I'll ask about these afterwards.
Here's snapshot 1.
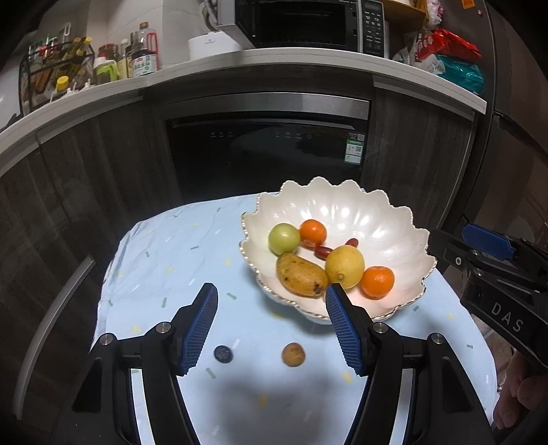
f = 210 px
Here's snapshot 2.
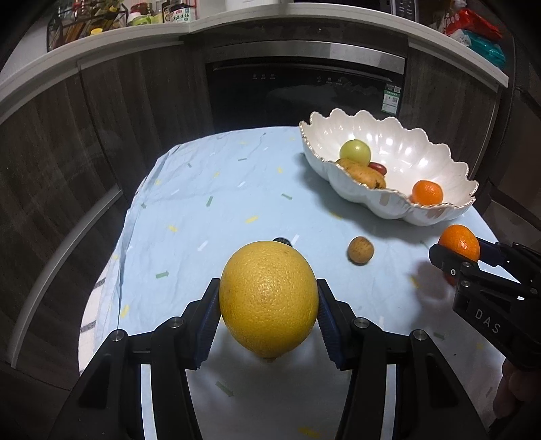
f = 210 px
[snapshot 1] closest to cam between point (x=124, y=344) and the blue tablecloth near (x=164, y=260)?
Point (x=124, y=344), by the look of it.

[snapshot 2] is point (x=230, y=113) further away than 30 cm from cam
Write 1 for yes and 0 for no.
1

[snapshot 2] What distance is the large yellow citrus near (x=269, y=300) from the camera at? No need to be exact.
Maybe 8 cm.

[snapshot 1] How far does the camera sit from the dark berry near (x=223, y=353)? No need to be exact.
It's 20 cm away.

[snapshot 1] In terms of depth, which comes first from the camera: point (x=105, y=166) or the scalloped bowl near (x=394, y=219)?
Should be the scalloped bowl near (x=394, y=219).

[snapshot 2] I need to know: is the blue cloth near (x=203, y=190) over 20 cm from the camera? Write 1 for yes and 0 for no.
1

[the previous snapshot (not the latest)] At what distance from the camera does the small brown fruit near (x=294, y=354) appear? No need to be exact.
I'd estimate 19 cm.

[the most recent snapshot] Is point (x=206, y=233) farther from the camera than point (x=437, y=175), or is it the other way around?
Point (x=437, y=175), it's more distant.

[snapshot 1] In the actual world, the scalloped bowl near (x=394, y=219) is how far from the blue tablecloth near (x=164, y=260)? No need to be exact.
40 cm

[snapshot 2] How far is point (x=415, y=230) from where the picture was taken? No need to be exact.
Maybe 21 cm.

